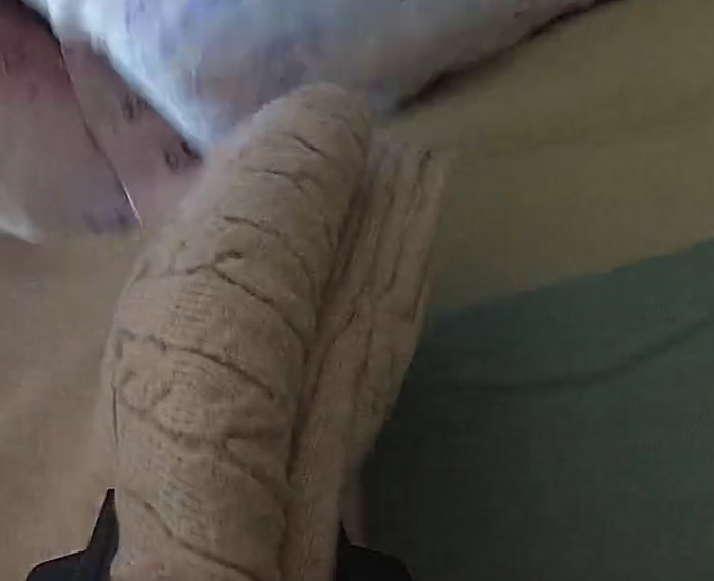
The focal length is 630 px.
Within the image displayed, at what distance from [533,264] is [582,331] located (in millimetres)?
25

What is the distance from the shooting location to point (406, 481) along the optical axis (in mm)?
167

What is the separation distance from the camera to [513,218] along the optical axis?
175 millimetres

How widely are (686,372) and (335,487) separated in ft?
0.276

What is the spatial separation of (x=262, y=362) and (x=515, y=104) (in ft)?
0.440

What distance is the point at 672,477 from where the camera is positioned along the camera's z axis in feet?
0.391

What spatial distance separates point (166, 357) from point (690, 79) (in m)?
0.148

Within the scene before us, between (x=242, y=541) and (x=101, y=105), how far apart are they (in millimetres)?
266

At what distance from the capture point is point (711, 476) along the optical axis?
113mm

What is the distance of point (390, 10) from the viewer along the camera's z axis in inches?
7.45

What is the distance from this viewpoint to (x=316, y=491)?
0.308ft

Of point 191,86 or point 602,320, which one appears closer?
point 602,320

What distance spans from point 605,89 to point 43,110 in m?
0.251

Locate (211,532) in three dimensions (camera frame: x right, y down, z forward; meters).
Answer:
(-0.020, 0.034, 0.081)

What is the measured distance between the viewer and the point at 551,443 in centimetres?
14.2

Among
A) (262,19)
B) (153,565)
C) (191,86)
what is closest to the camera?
(153,565)

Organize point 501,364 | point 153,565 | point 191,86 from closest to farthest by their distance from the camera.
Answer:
point 153,565, point 501,364, point 191,86

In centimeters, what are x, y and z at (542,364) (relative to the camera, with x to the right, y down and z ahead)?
(4.7, 1.7, 15.2)

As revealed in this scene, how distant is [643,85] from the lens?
0.156m

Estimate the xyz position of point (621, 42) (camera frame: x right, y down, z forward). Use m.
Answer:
(0.081, -0.073, 0.164)

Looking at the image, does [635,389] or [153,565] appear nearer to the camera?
[153,565]

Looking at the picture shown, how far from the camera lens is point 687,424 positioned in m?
0.121

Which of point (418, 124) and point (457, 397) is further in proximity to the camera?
point (418, 124)
